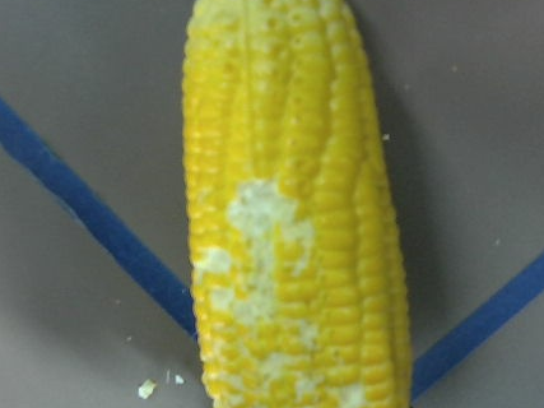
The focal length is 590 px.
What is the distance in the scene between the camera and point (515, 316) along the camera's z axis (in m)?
0.17

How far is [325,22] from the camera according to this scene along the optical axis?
0.12m

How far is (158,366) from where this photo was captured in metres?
0.17

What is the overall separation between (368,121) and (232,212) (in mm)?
35

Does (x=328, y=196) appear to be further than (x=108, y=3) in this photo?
No

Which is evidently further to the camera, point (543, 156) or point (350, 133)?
point (543, 156)

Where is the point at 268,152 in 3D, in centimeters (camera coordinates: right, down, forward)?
(-0.1, -1.0, 11.8)

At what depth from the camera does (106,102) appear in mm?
155

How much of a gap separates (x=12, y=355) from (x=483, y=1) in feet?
0.52

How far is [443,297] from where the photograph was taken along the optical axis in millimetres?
168

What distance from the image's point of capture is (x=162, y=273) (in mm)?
162

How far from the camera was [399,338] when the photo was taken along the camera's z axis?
12.9 centimetres

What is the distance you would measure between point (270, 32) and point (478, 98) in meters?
0.07

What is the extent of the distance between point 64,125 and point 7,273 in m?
0.04

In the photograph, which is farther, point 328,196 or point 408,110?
point 408,110

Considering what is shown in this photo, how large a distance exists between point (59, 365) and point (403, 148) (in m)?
0.11

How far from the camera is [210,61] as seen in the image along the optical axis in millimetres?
123

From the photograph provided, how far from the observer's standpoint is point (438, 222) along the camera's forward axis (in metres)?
0.17

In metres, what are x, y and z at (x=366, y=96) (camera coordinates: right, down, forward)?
(0.020, -0.023, 0.126)

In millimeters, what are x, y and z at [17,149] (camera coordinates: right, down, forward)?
(-67, -14, 155)

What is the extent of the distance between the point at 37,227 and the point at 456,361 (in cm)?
12.4
